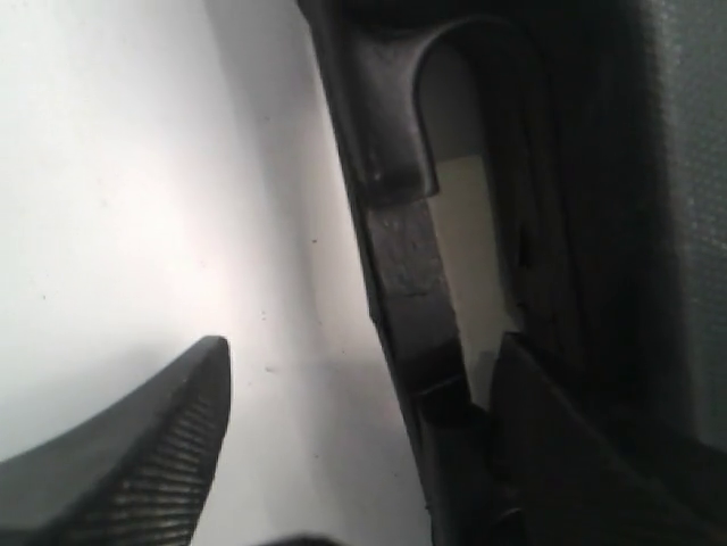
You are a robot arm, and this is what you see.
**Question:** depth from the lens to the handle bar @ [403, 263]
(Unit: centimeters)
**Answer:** Estimated at 11.5 cm.

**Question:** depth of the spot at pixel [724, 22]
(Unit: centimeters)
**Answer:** Estimated at 9.8 cm.

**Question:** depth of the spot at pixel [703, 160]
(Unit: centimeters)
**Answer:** Estimated at 9.9 cm.

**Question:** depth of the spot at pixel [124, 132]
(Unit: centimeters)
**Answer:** Estimated at 13.2 cm.

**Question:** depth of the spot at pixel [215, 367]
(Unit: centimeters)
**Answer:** Estimated at 10.3 cm.

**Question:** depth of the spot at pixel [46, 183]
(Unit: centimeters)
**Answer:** Estimated at 13.0 cm.

